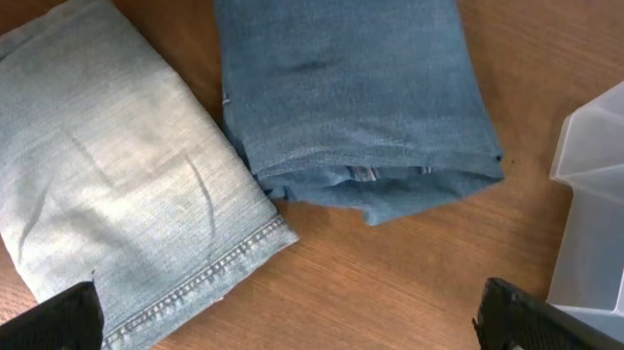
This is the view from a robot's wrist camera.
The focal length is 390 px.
Depth-wise, along the approach, the light grey-blue cloth seen at [133, 210] lies in front of the fingers by 15.4 centimeters.
With the gripper as reference, the light grey-blue cloth seen at [133, 210] sits to the left.
